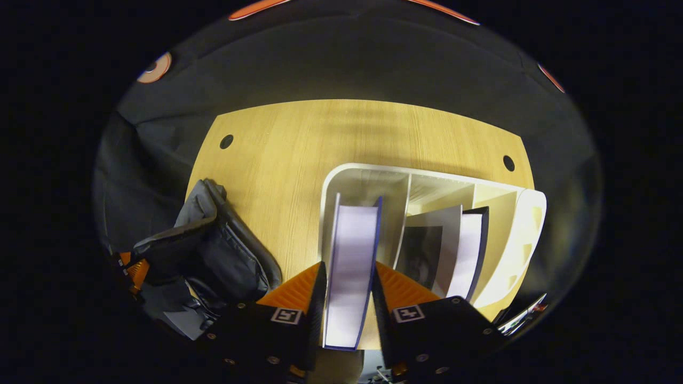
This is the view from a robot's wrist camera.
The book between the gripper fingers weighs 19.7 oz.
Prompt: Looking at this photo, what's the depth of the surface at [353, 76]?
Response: The range from the camera to the surface at [353, 76] is 280 millimeters.

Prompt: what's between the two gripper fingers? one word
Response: Book

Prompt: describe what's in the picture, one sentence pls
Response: A gripper with black and orange fingers is around a book at a white divided organizer on a wooden table, with a soft black item lying to the left.

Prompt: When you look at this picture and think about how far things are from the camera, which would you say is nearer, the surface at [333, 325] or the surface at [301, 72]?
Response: The nearer to the camera, of the surface at [333, 325] and the surface at [301, 72], is the surface at [333, 325].

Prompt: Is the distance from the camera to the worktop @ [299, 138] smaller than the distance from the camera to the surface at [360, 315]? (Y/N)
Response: N

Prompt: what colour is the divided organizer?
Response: White

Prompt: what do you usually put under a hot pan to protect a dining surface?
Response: A trivet

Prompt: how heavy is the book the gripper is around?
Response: It weighs 19.7 oz.

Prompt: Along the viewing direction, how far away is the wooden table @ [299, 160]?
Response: From the viewpoint of this photo, the wooden table @ [299, 160] is 372 millimeters away.

